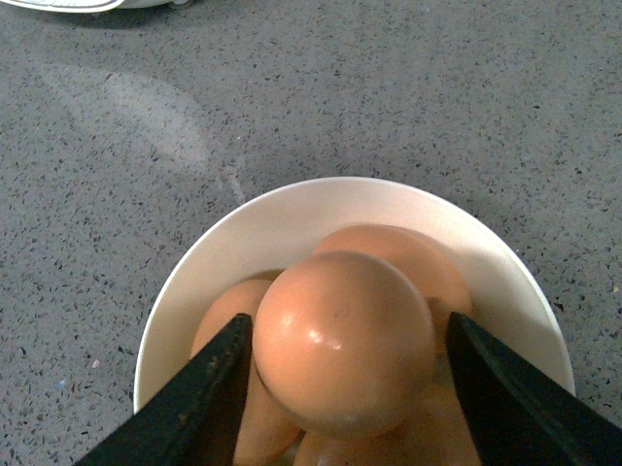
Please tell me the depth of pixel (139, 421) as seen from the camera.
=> 6.2 centimetres.
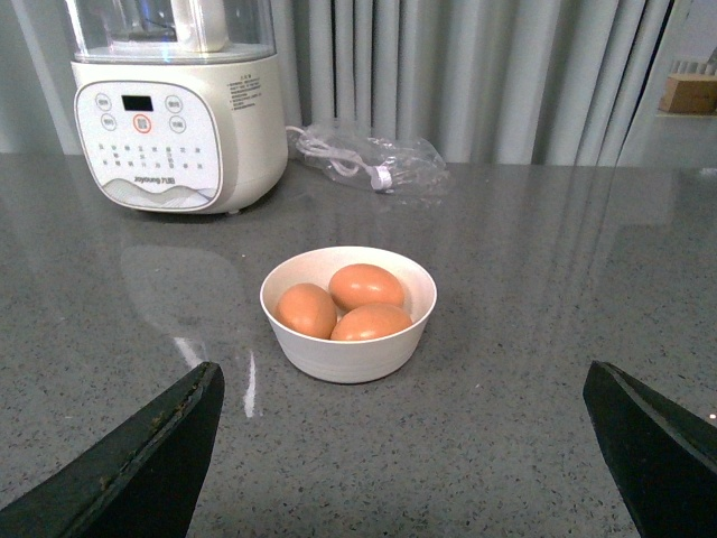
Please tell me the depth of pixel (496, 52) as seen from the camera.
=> 65.0 centimetres.
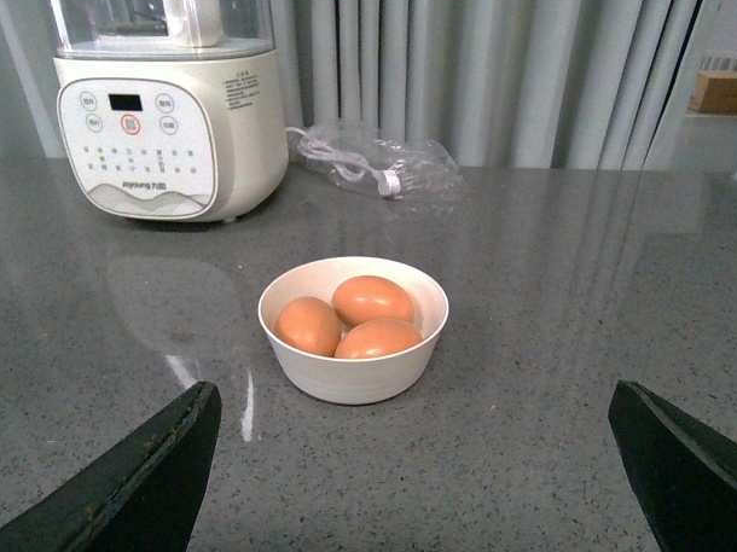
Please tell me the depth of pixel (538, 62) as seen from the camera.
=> 65.7 centimetres.
